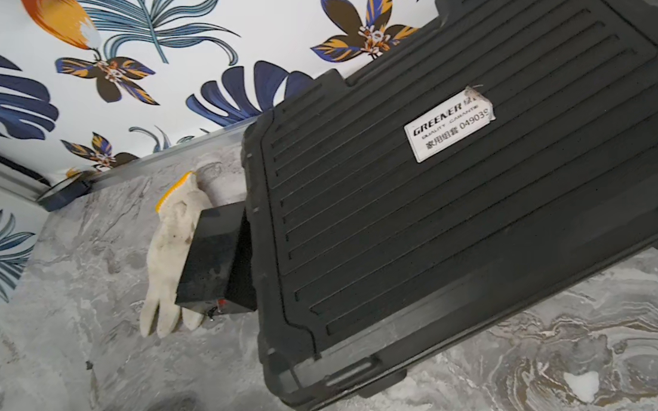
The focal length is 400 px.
**Question:** Please compare point (211, 266) and point (209, 100) and say which is nearer to the camera. Use a full sentence.
**Answer:** Comparing point (211, 266) and point (209, 100), the smaller distance from the camera belongs to point (211, 266).

**Question:** Point (149, 404) and point (524, 349): which is further from the camera? Use a full sentence.
**Answer:** In this photo, of point (149, 404) and point (524, 349), the more distant one is point (149, 404).

**Question:** How far away does point (501, 287) sit from the point where this was shot? Use a full sentence.
**Answer:** In this image, the depth of point (501, 287) is roughly 0.232 m.

**Question:** If I'm looking through this camera, how far away is point (409, 107)? Use a full sentence.
**Answer:** The scene depth at point (409, 107) is 0.331 m.

**Question:** depth of point (409, 359)
Use a full sentence.
**Answer:** The camera sees point (409, 359) at a depth of 0.267 m.

